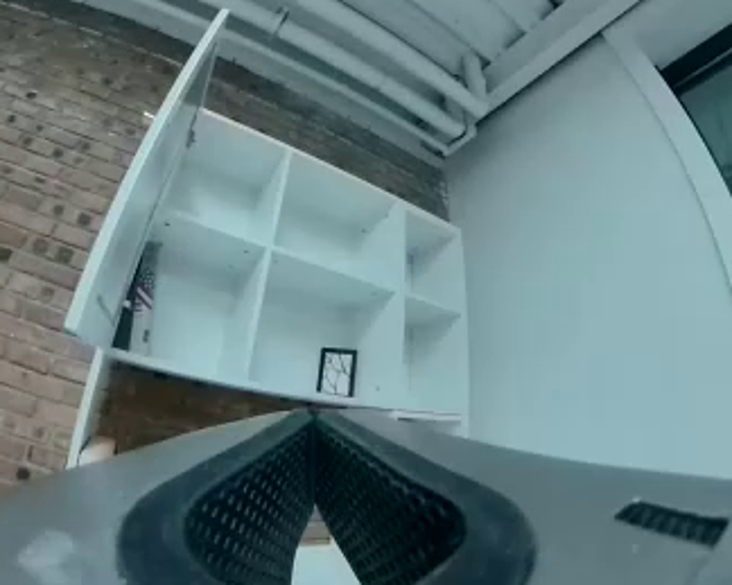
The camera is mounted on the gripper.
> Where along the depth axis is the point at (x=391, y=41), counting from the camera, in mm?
~1118 mm
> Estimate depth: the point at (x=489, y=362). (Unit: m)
~1.433 m
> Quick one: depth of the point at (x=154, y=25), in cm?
~98.8 cm
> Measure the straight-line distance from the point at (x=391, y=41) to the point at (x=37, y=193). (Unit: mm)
~1342 mm
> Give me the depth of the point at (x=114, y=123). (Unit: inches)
~32.9 in
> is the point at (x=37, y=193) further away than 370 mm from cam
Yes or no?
Yes
